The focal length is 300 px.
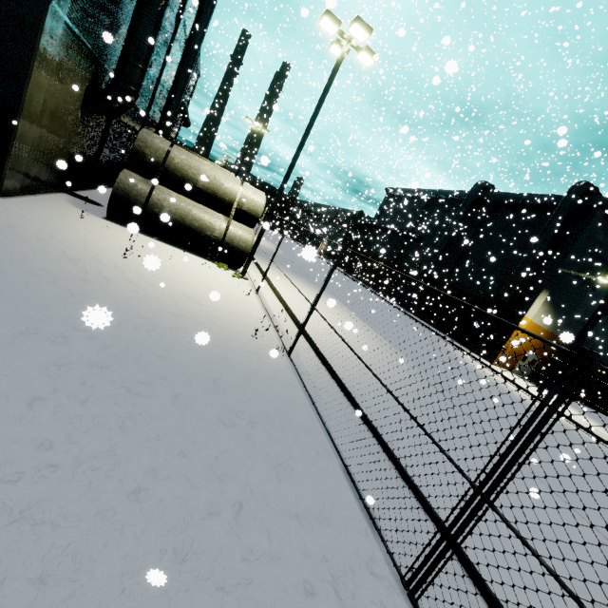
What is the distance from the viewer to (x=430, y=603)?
327cm

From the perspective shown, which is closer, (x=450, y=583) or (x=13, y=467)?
(x=13, y=467)

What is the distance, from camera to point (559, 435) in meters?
14.5

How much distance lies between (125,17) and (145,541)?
17.8 meters

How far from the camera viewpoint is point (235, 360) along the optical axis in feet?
20.2

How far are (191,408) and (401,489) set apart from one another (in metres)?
3.52

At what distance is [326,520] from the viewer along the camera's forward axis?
363 cm

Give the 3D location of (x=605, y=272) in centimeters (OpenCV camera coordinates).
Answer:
(2812, -297, 2834)

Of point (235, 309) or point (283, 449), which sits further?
point (235, 309)

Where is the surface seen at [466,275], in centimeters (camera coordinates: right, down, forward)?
(1774, -315, 3309)

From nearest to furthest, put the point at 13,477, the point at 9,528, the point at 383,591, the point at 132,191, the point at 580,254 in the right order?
the point at 9,528 → the point at 13,477 → the point at 383,591 → the point at 132,191 → the point at 580,254

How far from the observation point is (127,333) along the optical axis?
525cm

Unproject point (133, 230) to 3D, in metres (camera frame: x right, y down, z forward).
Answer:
(-2.78, -1.20, 4.95)

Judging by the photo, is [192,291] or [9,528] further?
[192,291]

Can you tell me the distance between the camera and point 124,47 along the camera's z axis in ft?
37.2

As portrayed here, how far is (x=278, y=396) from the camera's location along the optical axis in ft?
18.7

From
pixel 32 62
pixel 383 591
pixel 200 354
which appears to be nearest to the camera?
pixel 383 591

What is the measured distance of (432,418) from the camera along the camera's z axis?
7.98 meters

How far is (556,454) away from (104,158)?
24.1 metres

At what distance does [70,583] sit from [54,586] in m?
0.09

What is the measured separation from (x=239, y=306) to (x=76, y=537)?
7343 mm

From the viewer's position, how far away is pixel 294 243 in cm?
6675

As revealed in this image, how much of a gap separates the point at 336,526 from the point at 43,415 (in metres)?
3.47
